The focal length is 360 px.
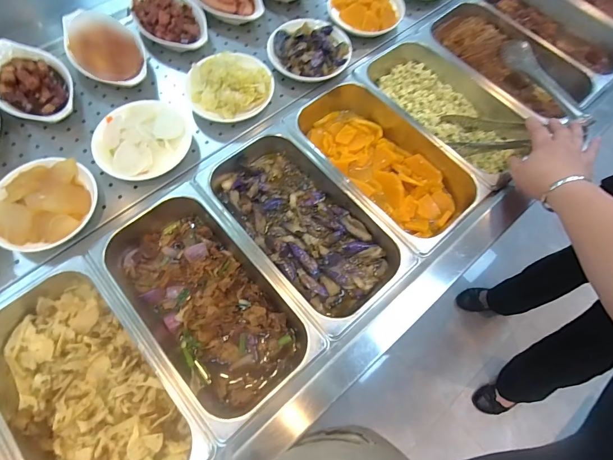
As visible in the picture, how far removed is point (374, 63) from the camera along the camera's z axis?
670mm

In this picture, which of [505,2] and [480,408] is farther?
[480,408]

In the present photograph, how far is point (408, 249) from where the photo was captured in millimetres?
516

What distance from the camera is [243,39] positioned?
673mm

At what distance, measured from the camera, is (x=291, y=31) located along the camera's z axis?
0.650 metres

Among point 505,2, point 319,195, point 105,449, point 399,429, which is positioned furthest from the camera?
point 399,429

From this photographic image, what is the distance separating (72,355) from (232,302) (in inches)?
8.43

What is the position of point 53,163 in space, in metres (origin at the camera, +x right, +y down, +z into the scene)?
(-0.371, -0.097, 0.520)

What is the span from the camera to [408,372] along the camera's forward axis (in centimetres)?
130.9

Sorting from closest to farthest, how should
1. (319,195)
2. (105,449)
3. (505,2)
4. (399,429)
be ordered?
(105,449), (319,195), (505,2), (399,429)

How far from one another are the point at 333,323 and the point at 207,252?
221 millimetres

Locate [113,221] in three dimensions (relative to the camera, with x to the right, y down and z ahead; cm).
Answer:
(-28.2, -1.3, 51.9)

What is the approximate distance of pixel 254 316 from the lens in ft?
1.662

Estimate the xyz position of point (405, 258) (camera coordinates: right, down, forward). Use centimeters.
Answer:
(14.2, 4.1, 50.9)

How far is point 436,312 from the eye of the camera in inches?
53.52

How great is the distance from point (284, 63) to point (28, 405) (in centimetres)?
61.7

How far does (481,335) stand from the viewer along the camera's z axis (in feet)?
4.533

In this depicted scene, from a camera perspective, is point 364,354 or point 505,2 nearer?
point 364,354

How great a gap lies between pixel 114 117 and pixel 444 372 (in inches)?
51.80

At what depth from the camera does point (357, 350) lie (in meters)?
0.447

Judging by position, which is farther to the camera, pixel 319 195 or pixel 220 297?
pixel 319 195

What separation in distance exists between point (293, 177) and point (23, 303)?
42.9cm

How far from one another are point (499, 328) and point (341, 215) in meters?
1.173
